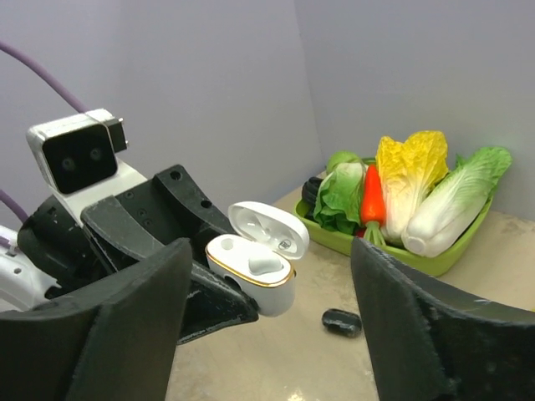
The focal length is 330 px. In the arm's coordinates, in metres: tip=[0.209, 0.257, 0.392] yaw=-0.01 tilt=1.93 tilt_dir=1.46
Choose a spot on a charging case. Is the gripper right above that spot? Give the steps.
Charging case: at (250, 279)
Going straight down, the gripper lands at: (280, 274)
Gap right in the picture ≈ -0.014 m
Gap up in the picture ≈ -0.002 m
Picture right, in the arm's axes = (cos(yaw), sin(yaw)) = (cos(-0.01), sin(-0.01)) = (1.000, -0.010)
Picture up, in the arm's axes = (-sin(yaw), cos(yaw)) = (0.010, 1.000)
Move = gap right × picture right + gap up × picture up = -0.014 × (1.000, -0.010) + (-0.002) × (0.010, 1.000) = (-0.014, -0.002) m
New position = tip + move = (0.209, 0.257) + (-0.014, -0.002) = (0.195, 0.255) m
Distance to move = √((-0.014)² + (-0.002)²) = 0.014 m
Lined up (within 0.02 m)? 0.014 < 0.02, so yes
